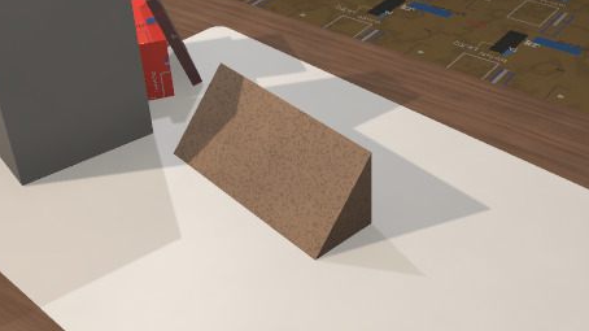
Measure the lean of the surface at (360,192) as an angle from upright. 1 deg
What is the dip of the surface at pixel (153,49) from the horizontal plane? 89 deg
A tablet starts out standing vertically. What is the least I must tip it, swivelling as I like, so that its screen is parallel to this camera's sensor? 37 deg
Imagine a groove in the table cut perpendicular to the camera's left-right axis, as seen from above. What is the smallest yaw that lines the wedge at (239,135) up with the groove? 38 deg
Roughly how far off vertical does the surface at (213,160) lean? 41 deg
